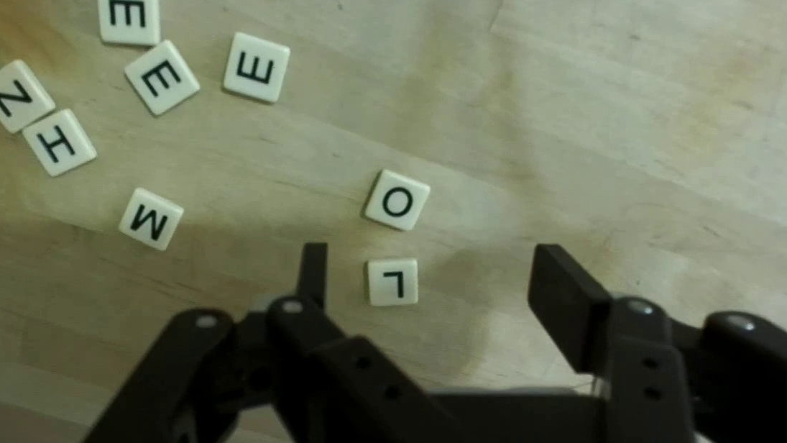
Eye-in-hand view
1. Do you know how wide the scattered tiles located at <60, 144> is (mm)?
20 millimetres wide.
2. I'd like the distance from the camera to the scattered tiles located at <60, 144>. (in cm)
18.3 centimetres.
